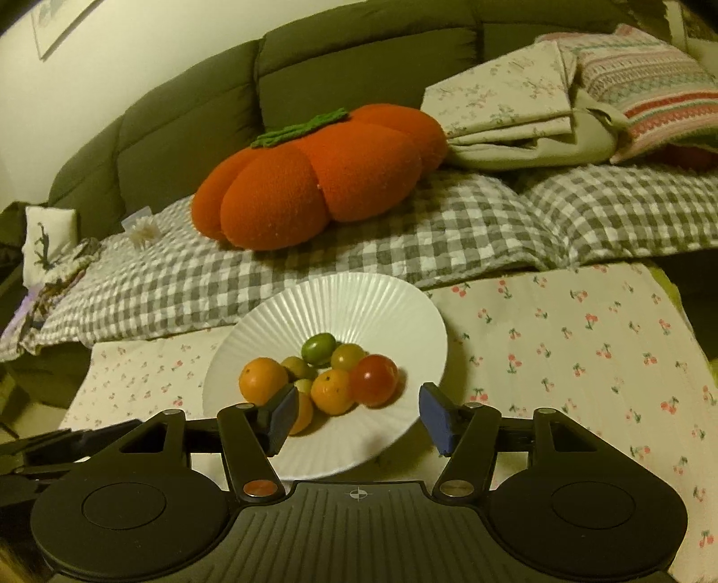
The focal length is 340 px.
Operator: Ignoring how they appear in the image, which is smaller: the large orange pumpkin cushion at (314, 180) or the red tomato at (374, 379)?
Robot: The red tomato.
Operator: the spot where the red tomato at (374, 379) is: what camera-relative move (left/right, up/down, forward/back) gets the white ribbed plate at (359, 301) there?
Robot: Right: 1 cm, down: 5 cm, back: 9 cm.
Operator: Relative to the large orange pumpkin cushion at (314, 180), how far left/right, up/down and forward/back is the red tomato at (374, 379), using the camera's directions?
Robot: Right: 5 cm, down: 18 cm, back: 10 cm.
